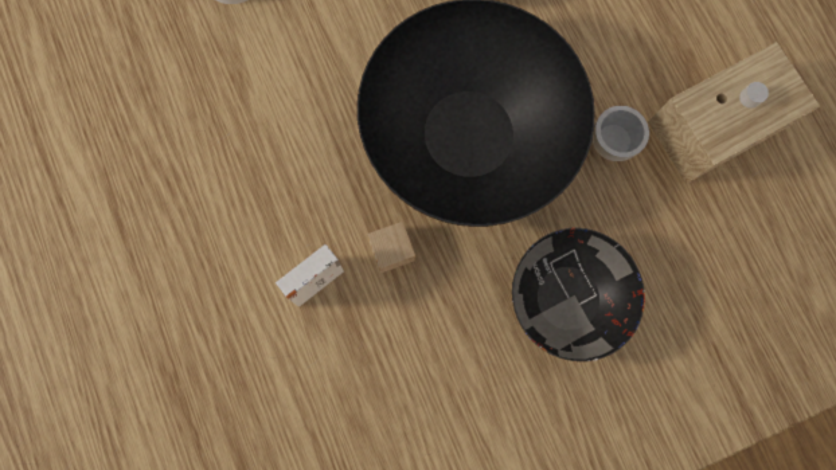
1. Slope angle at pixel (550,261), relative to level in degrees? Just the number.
40
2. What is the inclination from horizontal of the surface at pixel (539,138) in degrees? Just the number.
39
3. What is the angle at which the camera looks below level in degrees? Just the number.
80
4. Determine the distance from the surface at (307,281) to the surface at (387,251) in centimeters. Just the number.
9
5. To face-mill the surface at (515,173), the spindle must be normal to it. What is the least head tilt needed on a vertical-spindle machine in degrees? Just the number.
37
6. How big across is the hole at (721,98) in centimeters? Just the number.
1
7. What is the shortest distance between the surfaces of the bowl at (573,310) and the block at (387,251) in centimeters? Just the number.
9
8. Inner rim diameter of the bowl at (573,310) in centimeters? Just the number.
12
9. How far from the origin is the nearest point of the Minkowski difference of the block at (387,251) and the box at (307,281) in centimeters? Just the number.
3
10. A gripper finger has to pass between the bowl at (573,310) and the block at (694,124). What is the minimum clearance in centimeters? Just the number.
11
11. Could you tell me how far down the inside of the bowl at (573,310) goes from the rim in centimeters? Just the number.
5
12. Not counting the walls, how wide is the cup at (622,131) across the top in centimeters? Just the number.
4
